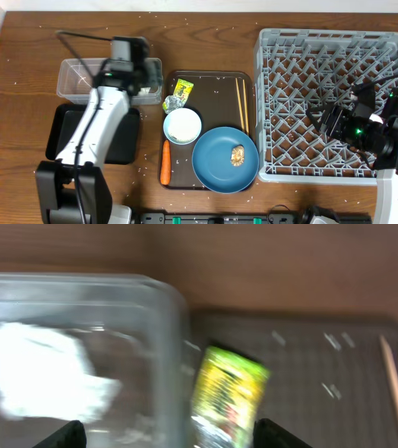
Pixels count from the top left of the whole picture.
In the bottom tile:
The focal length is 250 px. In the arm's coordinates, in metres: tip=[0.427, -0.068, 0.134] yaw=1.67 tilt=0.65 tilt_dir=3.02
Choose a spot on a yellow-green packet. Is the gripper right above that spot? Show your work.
Yellow-green packet: at (230, 394)
Where the gripper would land: (144, 406)
Gap right in the picture ≈ 0.080 m
Gap up in the picture ≈ 0.011 m
Picture right, in the arm's axes = (cos(yaw), sin(yaw)) = (cos(1.67), sin(1.67)) = (-0.099, 0.995)
Picture up, in the arm's axes = (-sin(yaw), cos(yaw)) = (-0.995, -0.099)
Move = gap right × picture right + gap up × picture up = 0.080 × (-0.099, 0.995) + 0.011 × (-0.995, -0.099) = (-0.019, 0.079) m
Target = tip + move = (0.427, -0.068) + (-0.019, 0.079) = (0.408, 0.011) m
Distance to move = √((-0.019)² + 0.079²) = 0.081 m
Lined up (within 0.02 m)? 0.081 ≥ 0.02, so no
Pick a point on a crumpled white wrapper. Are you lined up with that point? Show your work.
Crumpled white wrapper: at (39, 373)
Where the gripper would land: (144, 406)
Gap right in the picture ≈ -0.088 m
Gap up in the picture ≈ 0.028 m
Picture right, in the arm's axes = (cos(yaw), sin(yaw)) = (cos(1.67), sin(1.67)) = (-0.099, 0.995)
Picture up, in the arm's axes = (-sin(yaw), cos(yaw)) = (-0.995, -0.099)
Move = gap right × picture right + gap up × picture up = -0.088 × (-0.099, 0.995) + 0.028 × (-0.995, -0.099) = (-0.019, -0.090) m
Target = tip + move = (0.427, -0.068) + (-0.019, -0.090) = (0.408, -0.158) m
Distance to move = √((-0.019)² + (-0.090)²) = 0.092 m
Lined up (within 0.02 m)? 0.092 ≥ 0.02, so no
